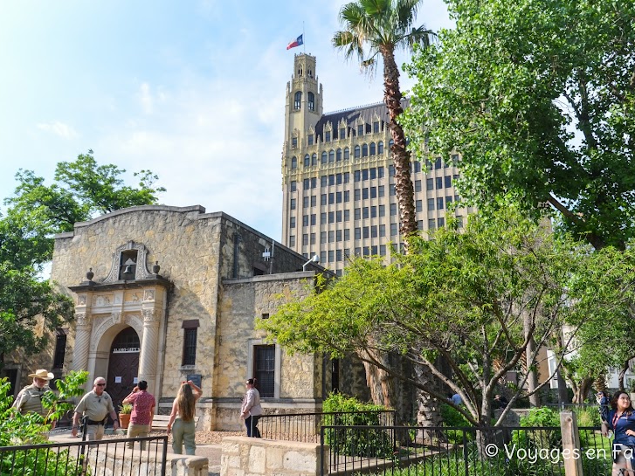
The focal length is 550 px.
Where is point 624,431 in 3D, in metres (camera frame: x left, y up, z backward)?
(-4.52, -2.85, -7.92)

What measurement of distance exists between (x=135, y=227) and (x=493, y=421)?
1488cm

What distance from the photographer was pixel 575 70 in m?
13.5

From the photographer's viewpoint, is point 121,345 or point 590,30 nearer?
point 590,30

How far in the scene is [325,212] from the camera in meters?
78.9

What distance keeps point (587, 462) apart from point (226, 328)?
12.4 metres

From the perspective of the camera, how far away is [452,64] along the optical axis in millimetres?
14355

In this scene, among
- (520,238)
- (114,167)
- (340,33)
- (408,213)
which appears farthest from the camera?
(114,167)

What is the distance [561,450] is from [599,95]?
8841 mm

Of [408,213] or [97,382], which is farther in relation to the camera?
[408,213]

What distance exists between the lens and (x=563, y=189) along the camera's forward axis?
13790 mm

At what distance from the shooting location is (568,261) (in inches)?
379

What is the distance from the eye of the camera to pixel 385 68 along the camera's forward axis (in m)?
17.5

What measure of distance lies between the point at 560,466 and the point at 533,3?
10286 mm

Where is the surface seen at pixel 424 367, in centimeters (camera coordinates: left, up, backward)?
(-284, -341, -1433)

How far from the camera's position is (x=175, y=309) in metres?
19.9

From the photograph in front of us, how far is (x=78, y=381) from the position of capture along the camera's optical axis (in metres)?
7.84

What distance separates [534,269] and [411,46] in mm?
11072

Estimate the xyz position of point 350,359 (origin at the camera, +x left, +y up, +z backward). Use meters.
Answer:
(-1.23, -4.49, -20.13)

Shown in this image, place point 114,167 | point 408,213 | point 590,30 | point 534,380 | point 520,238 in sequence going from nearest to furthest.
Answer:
point 520,238
point 590,30
point 408,213
point 534,380
point 114,167

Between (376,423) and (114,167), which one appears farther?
(114,167)

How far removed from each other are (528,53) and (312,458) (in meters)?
10.6

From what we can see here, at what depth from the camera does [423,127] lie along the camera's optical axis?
15487mm
